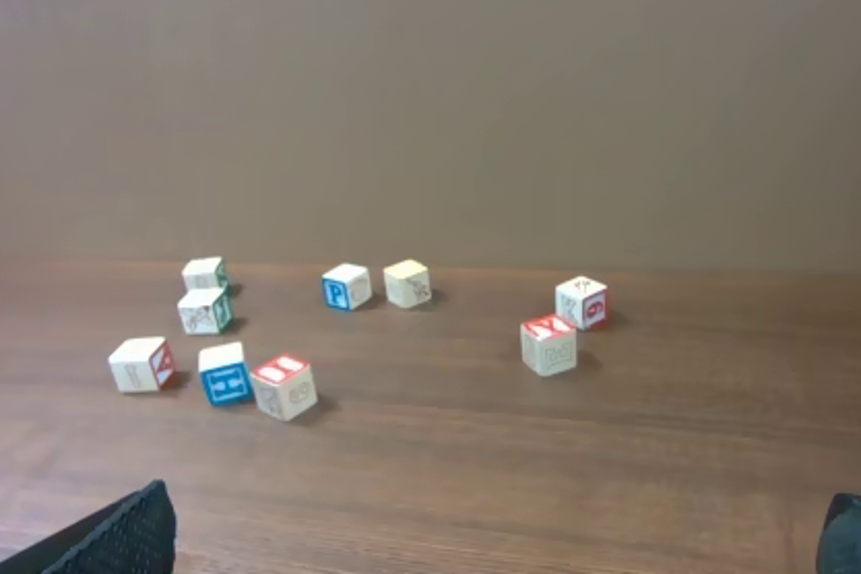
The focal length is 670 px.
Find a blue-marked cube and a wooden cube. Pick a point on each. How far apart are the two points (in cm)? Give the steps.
Blue-marked cube: at (226, 383), depth ≈ 46.4 cm
Wooden cube: at (548, 333), depth ≈ 47.0 cm
Difference across the image ≈ 22.7 cm
Depth difference = 47.0 − 46.4 = 0.6 cm
Total distance = √(difference across the image² + depth difference²) = √(22.7² + 0.6²) = 22.7 cm
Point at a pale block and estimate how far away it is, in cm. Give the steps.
Pixel: (281, 376)
Edge pixels: (256, 402), (313, 373)
Size in pixels = √((313 − 256)² + (402 − 373)²) = 64 px
True size ≈ 4.3 cm
Distance = focal length × true size ÷ size in pixels = 670 × 4.3 ÷ 64 = 45.0 cm
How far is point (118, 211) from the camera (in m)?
0.724
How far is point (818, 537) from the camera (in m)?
0.327
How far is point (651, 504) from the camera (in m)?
0.354
